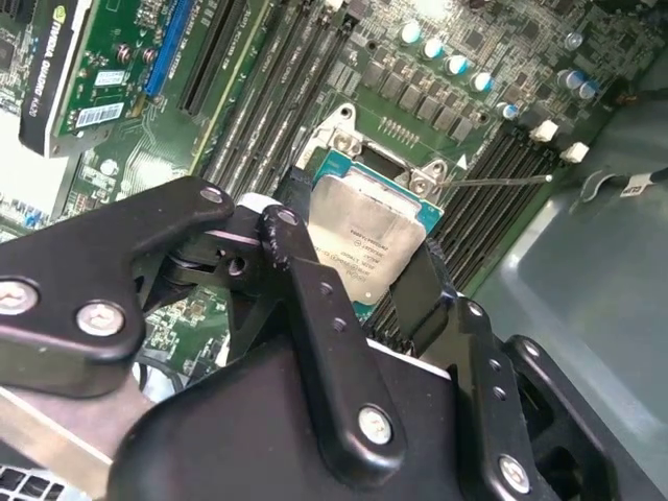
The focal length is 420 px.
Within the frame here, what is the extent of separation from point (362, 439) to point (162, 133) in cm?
19.4

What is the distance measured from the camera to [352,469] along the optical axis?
5.8 centimetres

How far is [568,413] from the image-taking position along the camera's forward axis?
0.097 meters

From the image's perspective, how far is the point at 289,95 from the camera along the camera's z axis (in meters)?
0.200

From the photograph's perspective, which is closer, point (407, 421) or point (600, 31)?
point (407, 421)

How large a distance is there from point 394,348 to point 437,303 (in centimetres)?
12.9

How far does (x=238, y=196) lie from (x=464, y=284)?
0.139m

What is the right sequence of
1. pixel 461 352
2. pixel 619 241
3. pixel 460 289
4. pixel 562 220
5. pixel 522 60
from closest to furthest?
pixel 461 352, pixel 619 241, pixel 522 60, pixel 562 220, pixel 460 289

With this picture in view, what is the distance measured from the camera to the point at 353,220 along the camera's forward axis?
14.2cm

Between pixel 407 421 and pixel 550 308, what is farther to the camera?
pixel 550 308

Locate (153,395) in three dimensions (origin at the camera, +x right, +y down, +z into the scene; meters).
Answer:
(-0.124, 0.103, 0.285)

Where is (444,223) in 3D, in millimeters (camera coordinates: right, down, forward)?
(62, -13, 228)

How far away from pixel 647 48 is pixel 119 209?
0.244m

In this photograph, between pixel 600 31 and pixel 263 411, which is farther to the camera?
pixel 600 31

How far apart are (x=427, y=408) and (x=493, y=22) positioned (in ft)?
0.609

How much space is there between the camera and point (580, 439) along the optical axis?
93 millimetres

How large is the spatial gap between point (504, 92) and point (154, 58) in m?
0.166

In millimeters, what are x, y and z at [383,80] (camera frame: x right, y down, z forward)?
(25, -81, 200)

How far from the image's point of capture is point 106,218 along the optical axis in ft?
0.261

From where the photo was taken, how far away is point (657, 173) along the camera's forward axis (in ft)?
0.567

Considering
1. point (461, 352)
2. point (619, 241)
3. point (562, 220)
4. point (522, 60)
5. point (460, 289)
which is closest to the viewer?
point (461, 352)

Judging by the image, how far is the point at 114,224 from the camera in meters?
0.079

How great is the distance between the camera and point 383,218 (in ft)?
0.467
